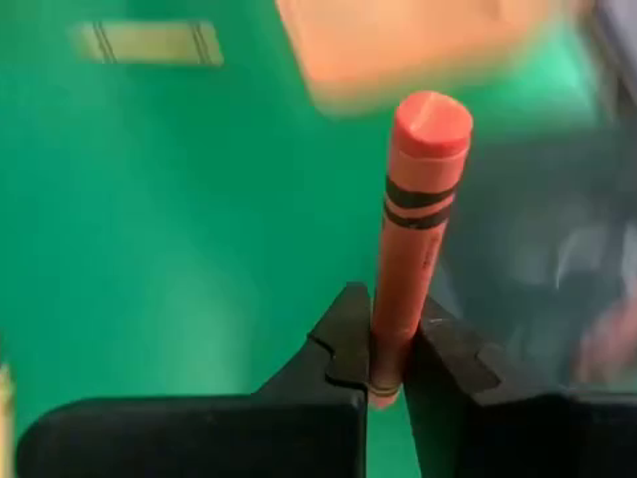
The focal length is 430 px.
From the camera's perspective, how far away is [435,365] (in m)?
0.073

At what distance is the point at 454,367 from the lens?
6.6 cm

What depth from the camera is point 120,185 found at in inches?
10.79

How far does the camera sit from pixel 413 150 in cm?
5.0

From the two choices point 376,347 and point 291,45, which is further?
point 291,45

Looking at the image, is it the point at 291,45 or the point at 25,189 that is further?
the point at 291,45

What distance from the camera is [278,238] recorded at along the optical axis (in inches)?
10.48

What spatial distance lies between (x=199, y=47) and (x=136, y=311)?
18.0cm

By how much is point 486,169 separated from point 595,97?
107mm

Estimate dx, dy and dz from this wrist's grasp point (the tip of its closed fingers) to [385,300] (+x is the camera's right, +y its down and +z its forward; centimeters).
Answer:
(-0.8, -0.7, -3.5)

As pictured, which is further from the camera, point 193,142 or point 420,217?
point 193,142

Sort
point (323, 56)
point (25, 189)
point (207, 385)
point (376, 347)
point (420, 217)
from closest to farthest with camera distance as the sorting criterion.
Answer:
point (420, 217)
point (376, 347)
point (207, 385)
point (25, 189)
point (323, 56)

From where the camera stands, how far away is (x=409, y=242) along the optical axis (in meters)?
0.060

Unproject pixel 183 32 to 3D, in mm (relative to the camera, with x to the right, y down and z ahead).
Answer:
(-92, -142, 304)

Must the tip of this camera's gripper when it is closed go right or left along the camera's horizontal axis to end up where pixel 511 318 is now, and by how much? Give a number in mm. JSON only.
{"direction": "right", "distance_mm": 98}

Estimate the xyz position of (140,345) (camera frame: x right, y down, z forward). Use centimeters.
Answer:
(-9.8, 5.9, 24.9)

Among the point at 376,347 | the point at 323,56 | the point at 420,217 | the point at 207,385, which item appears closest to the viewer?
the point at 420,217

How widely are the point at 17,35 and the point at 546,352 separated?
0.396 metres

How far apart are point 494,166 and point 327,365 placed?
0.252 meters

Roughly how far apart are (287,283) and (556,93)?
0.766 feet

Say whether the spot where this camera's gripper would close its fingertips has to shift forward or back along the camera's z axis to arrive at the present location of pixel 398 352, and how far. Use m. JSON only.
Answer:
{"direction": "back", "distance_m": 0.024}

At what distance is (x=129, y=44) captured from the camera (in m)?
0.301

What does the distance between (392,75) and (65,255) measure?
235 millimetres

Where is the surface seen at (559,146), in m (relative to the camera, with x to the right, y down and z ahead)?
(0.166, -0.064, 0.284)

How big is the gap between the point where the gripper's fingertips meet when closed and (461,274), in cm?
16.7

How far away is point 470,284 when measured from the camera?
25.8 centimetres

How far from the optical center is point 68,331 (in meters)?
0.250
